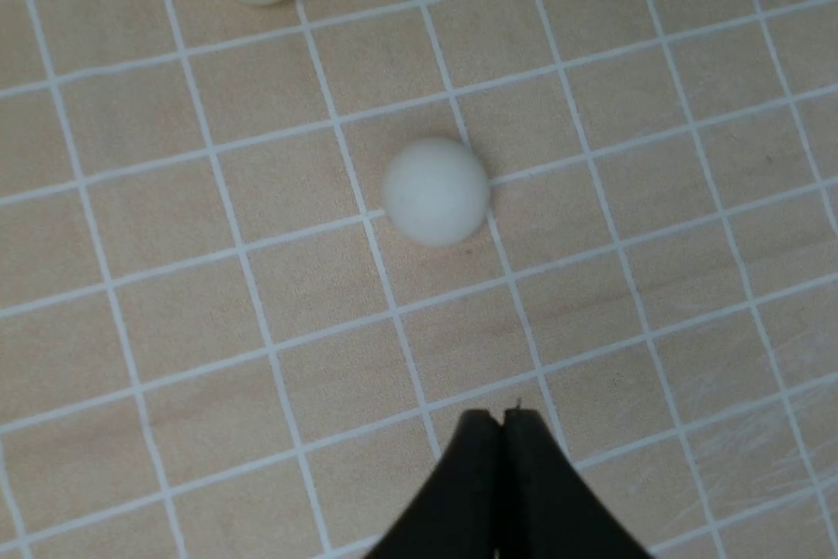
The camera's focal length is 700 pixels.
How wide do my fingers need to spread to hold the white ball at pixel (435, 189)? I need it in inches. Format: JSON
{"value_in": 1.5}
